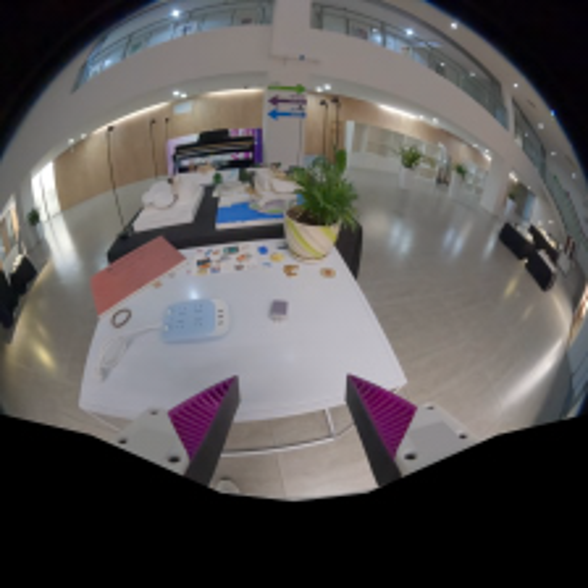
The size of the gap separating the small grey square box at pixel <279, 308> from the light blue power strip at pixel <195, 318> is 0.108 meters.
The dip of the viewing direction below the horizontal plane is 44°.
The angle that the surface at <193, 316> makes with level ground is 4°.
